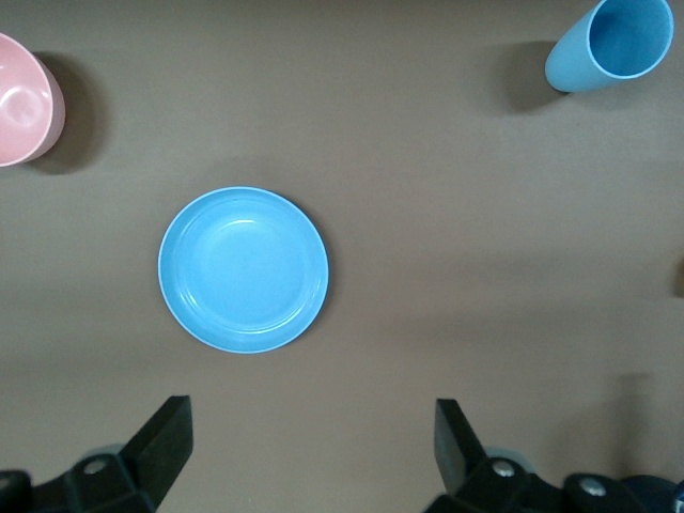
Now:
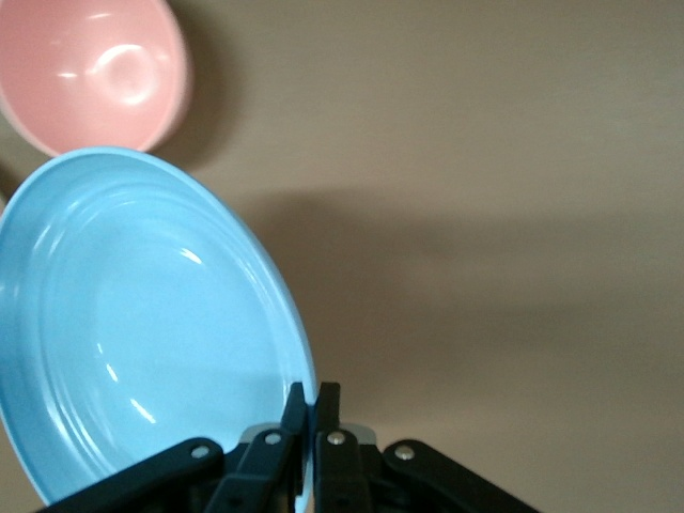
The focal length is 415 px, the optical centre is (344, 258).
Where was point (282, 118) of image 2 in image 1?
[134, 135]
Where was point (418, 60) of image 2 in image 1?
[222, 96]
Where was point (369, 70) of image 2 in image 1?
[191, 103]
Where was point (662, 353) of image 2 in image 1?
[405, 290]
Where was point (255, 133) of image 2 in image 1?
[116, 145]
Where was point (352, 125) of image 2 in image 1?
[182, 139]
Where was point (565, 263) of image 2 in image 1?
[333, 229]
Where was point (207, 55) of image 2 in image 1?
[80, 93]
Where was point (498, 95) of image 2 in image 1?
[277, 118]
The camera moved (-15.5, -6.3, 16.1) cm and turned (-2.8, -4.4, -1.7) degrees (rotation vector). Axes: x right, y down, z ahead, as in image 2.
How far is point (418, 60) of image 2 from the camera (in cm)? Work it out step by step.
Same point in image 1: (222, 96)
Lens distortion: small
Without the rotation = (222, 96) rotated by (2.8, 4.4, 1.7) degrees = (259, 72)
Disparity in x = 259 − 418 = -159 px
Pixels from centre = 259 − 344 = -85 px
Depth = (focal length × move right − pixels from centre × move ahead) / disparity = (415 × (-15.5) − (-85) × 16.1) / (-159) = (-6432.5 − (-1368.5)) / (-159) = -5064 / (-159) = 31.8 cm
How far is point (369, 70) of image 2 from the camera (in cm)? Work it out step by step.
Same point in image 1: (191, 103)
Lens distortion: small
Without the rotation = (191, 103) rotated by (2.8, 4.4, 1.7) degrees = (229, 80)
Disparity in x = 229 − 369 = -140 px
Pixels from centre = 229 − 344 = -115 px
Depth = (focal length × move right − pixels from centre × move ahead) / disparity = (415 × (-15.5) − (-115) × 16.1) / (-140) = (-6432.5 − (-1851.5)) / (-140) = -4581 / (-140) = 32.7 cm
